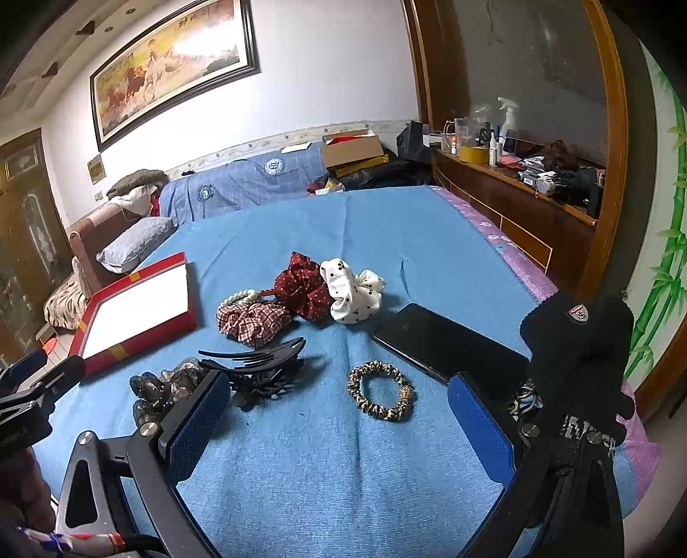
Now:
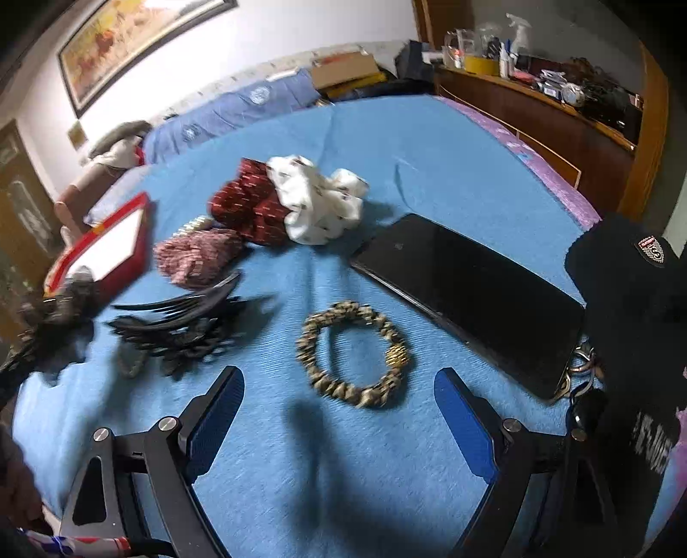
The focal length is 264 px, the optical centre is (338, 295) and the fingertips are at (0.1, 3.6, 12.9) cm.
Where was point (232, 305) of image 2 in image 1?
[294, 361]
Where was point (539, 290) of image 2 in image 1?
[499, 353]
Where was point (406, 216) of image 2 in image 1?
[409, 305]
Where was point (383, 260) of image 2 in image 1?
[395, 336]
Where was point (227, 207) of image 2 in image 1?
[287, 291]
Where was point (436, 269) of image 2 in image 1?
[429, 341]
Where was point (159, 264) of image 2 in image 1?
[220, 324]
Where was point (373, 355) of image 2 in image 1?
[391, 392]
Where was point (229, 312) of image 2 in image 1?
[292, 365]
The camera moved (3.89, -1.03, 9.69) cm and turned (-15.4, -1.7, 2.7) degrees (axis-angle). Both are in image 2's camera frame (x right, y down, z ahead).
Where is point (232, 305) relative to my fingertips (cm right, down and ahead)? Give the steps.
Match in image 1: (294, 361)
Lens distortion: small
With the camera's turn undone = (294, 361) rotated by (15.4, 1.7, -2.7) degrees = (305, 290)
Shift in x = 305 − 232 = 73 px
Pixels from centre = 305 − 338 = -33 px
Depth = (focal length × move right − pixels from centre × move ahead) ÷ shift = (264 × 3.89 − (-33) × 9.69) ÷ 73 = (1026.96 − (-319.77)) ÷ 73 = 1346.73 ÷ 73 = 18.4 cm
Right of the camera ≈ -7.8 cm
Down from the camera ≈ 0.7 cm
Offset = (right, down, depth) − fingertips = (-7.8, 0.7, 18.4) − (0.1, 3.6, 12.9) = (-7.9, -2.9, 5.5) cm
If I closed now, would that point be between the fingertips? no
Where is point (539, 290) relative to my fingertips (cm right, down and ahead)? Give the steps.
Match in image 1: (499, 353)
Lens distortion: too large to triangulate
Depth ≈ 13.6 cm
Right of the camera ≈ 13.3 cm
Down from the camera ≈ -0.4 cm
Offset = (right, down, depth) − fingertips = (13.3, -0.4, 13.6) − (0.1, 3.6, 12.9) = (13.2, -4.0, 0.7) cm
If I closed now, would that point be between the fingertips? no
